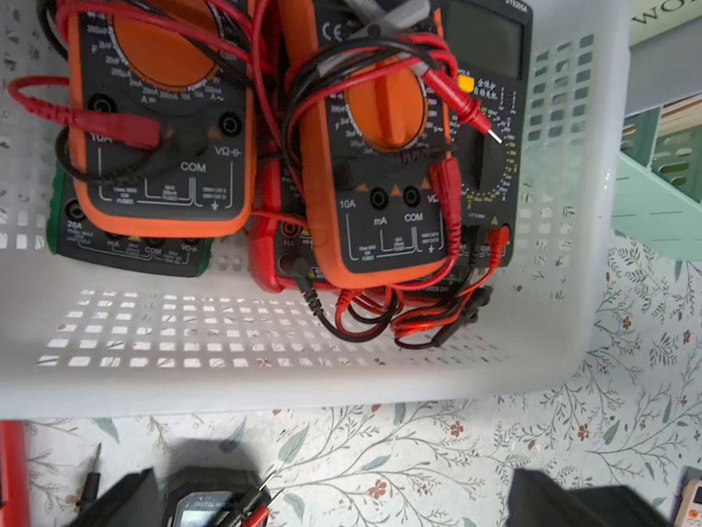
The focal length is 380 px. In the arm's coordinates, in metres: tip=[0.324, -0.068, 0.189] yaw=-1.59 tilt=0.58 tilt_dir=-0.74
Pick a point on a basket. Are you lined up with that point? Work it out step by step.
Basket: at (199, 390)
Spot straight below the gripper: (263, 398)
Gap right in the image ≈ -0.025 m
Gap up in the image ≈ 0.007 m
Image right, in the arm's axes = (cos(yaw), sin(yaw)) = (cos(-1.59), sin(-1.59)) = (-0.019, -1.000)
Image up, in the arm's axes = (-sin(yaw), cos(yaw)) = (1.000, -0.019)
Move = gap right × image right + gap up × image up = -0.025 × (-0.019, -1.000) + 0.007 × (1.000, -0.019) = (0.007, 0.025) m
New position = tip + move = (0.324, -0.068) + (0.007, 0.025) = (0.331, -0.043) m
Distance to move = √(0.007² + 0.025²) = 0.026 m
Lined up (within 0.02 m)? 0.026 ≥ 0.02, so no
